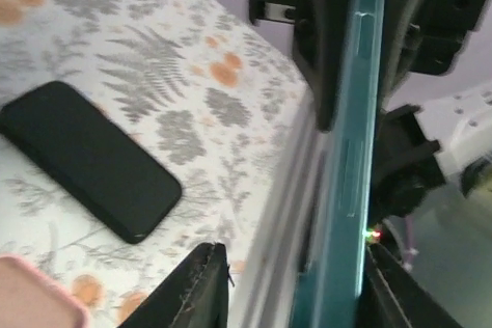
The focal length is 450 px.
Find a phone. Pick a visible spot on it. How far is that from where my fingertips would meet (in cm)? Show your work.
Where the fingertips would meet: at (291, 267), depth ≈ 9.5 cm
Phone: at (50, 121), depth ≈ 35.9 cm
Ahead = object depth - fingertip depth = 35.9 - 9.5 = 26.4 cm
Right of the fingertips ≈ -18.9 cm
Down from the fingertips ≈ -2.0 cm
Distance = sqrt(ahead^2 + right^2 + down^2) = sqrt(26.4^2 + (-18.9)^2 + (-2.0)^2) = 32.5 cm
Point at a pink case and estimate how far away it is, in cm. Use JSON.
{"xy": [7, 312], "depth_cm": 26.9}
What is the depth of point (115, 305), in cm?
31.0
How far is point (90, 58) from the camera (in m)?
0.445
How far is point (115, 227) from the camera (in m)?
0.342
